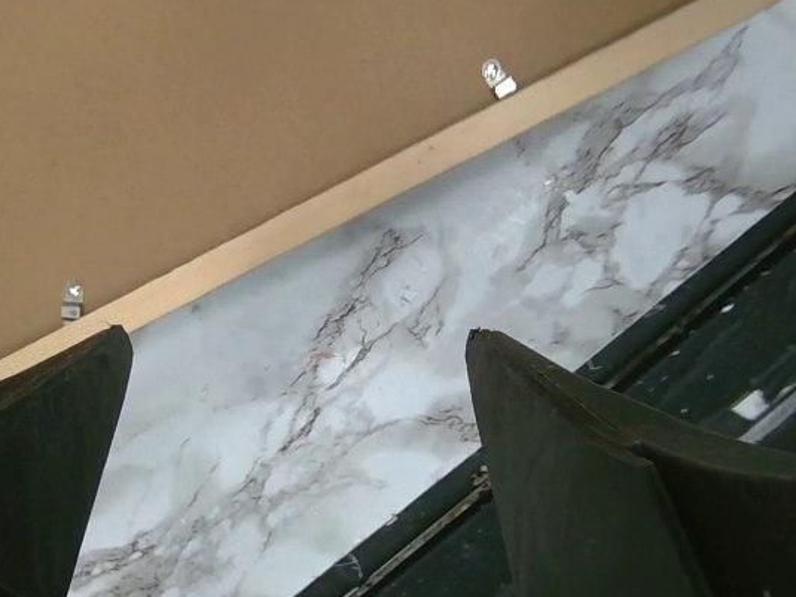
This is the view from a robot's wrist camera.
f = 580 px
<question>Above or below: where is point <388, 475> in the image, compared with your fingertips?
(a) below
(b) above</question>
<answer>(a) below</answer>
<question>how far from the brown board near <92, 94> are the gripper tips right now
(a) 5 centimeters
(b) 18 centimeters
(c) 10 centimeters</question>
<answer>(b) 18 centimeters</answer>
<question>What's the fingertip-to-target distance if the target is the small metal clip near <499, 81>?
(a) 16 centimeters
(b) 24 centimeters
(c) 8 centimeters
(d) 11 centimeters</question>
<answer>(a) 16 centimeters</answer>
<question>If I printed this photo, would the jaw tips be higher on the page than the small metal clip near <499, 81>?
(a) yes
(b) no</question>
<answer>(b) no</answer>
